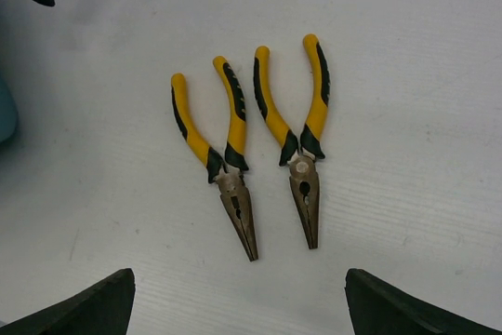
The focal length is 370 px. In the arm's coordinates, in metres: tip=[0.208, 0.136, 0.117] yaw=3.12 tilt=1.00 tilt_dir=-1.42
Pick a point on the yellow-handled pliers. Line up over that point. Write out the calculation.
Yellow-handled pliers: pixel (226, 168)
Spot straight below the gripper: (284, 276)
Error right in the image ≈ -0.042 m
Error up in the image ≈ 0.082 m
Image right, in the arm's axes = (cos(yaw), sin(yaw)) = (cos(3.12), sin(3.12)) = (-1.000, 0.022)
Image up, in the arm's axes = (-sin(yaw), cos(yaw)) = (-0.022, -1.000)
Move = error right × image right + error up × image up = -0.042 × (-1.000, 0.022) + 0.082 × (-0.022, -1.000) = (0.040, -0.083) m
New position = tip + move = (0.208, 0.136) + (0.040, -0.083) = (0.248, 0.053) m
Distance to move = √(0.040² + (-0.083)²) = 0.092 m
Lined up already (within 0.02 m)? 0.092 ≥ 0.02, so no
